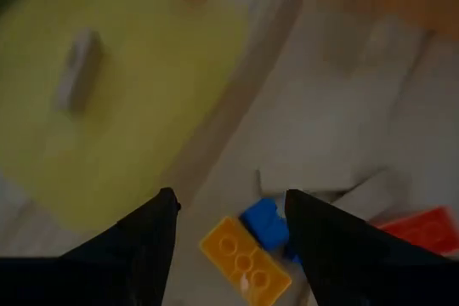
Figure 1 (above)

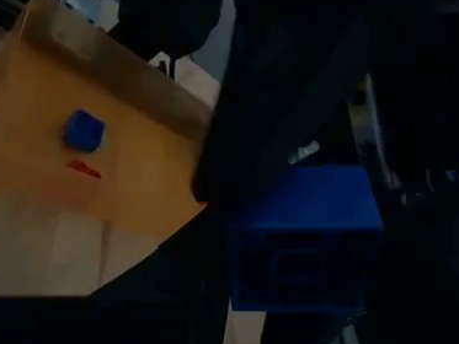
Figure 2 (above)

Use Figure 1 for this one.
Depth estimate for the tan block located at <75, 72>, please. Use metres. About 0.231 meters.
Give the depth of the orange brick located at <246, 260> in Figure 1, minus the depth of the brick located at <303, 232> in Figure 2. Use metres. 0.114 meters.
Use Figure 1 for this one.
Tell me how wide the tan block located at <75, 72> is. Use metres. About 0.028 meters.
